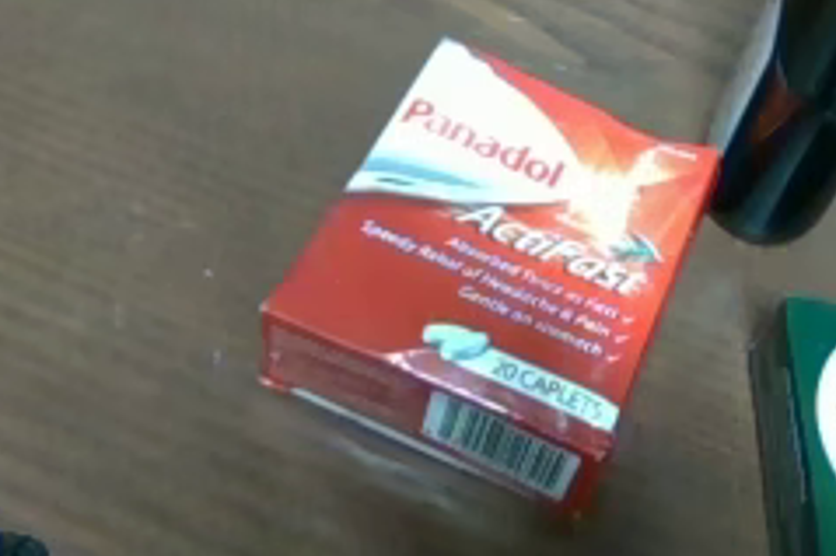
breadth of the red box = 6.9 centimetres
